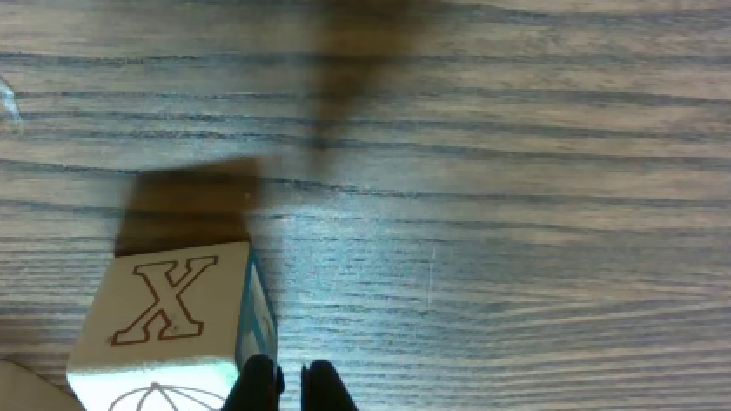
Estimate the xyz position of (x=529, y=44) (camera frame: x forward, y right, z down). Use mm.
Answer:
(95, 27, -27)

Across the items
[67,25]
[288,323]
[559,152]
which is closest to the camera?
[67,25]

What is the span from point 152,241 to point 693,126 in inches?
4.16

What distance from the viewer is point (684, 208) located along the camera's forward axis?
119 millimetres

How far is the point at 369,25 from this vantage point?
0.091 meters

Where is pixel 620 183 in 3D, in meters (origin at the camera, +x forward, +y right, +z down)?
(0.114, 0.049, -0.004)

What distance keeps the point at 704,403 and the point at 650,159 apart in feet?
0.283

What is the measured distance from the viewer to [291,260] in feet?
0.394

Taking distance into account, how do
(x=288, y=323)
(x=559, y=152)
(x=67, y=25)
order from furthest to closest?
1. (x=288, y=323)
2. (x=559, y=152)
3. (x=67, y=25)

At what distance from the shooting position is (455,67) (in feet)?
0.316

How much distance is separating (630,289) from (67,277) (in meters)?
0.125

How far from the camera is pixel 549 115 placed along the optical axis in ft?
0.340

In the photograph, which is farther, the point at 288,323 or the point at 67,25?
the point at 288,323

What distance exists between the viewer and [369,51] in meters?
0.093

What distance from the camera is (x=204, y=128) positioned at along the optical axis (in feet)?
0.326

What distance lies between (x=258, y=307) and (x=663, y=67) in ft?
0.286

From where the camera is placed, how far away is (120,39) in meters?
0.088

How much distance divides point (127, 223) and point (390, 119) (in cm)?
5.7

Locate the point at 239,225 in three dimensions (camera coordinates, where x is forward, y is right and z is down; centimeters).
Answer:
(11.3, -2.6, 0.4)

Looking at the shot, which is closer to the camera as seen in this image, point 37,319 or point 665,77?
point 665,77

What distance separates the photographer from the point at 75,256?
0.115 metres

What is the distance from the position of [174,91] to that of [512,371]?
0.107m

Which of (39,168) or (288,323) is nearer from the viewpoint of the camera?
(39,168)
